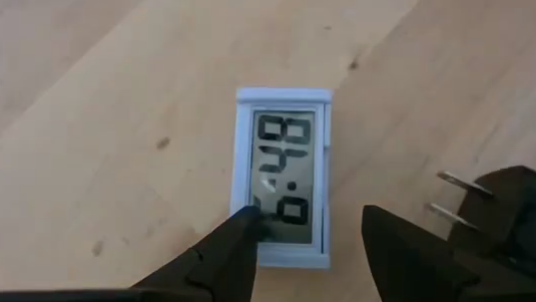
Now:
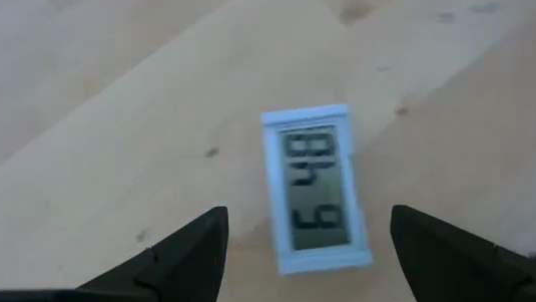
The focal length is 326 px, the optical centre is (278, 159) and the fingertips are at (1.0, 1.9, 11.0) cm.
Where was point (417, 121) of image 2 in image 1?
[369, 74]
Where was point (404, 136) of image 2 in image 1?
[359, 91]
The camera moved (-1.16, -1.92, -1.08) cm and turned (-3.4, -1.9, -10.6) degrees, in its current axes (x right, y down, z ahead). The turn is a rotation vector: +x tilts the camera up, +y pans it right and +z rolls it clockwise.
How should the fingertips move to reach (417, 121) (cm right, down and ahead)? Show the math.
In image 1: (369, 74)
Lens distortion: small
Without the rotation = (369, 74) rotated by (3.4, 1.9, 10.6) degrees = (399, 72)
Shift in y = 72 - 121 = -49 px
Pixels from centre = 72 - 159 = -87 px
Depth = (focal length × move down - pixels from centre × move ahead) / shift = (326 × (-1.92) - (-87) × (-1.08)) / (-49) = (-625.92 - 93.96) / (-49) = -719.88 / (-49) = 14.7 cm
Right of the camera = (x - centre x) × depth / focal length = (417 - 278) × 14.7 / 326 = 6.3 cm
Down from the camera = (y - centre y) × depth / focal length = (121 - 159) × 14.7 / 326 = -1.7 cm
Offset = (right, down, depth) - fingertips = (6.3, -1.7, 14.7) - (1.0, 1.9, 11.0) = (5.3, -3.6, 3.7) cm
Between the fingers? no
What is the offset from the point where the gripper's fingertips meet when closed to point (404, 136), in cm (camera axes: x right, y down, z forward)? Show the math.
In image 1: (359, 91)
Lens distortion: small
Without the rotation = (359, 91) rotated by (3.4, 1.9, 10.6) degrees = (385, 87)
Shift in y = 87 - 136 = -49 px
Pixels from centre = 87 - 159 = -72 px
Depth = (focal length × move down - pixels from centre × move ahead) / shift = (326 × (-1.92) - (-72) × (-1.08)) / (-49) = (-625.92 - 77.76) / (-49) = -703.68 / (-49) = 14.4 cm
Right of the camera = (x - centre x) × depth / focal length = (404 - 278) × 14.4 / 326 = 5.6 cm
Down from the camera = (y - centre y) × depth / focal length = (136 - 159) × 14.4 / 326 = -1.0 cm
Offset = (right, down, depth) - fingertips = (5.6, -1.0, 14.4) - (1.0, 1.9, 11.0) = (4.6, -2.9, 3.4) cm
Between the fingers? no
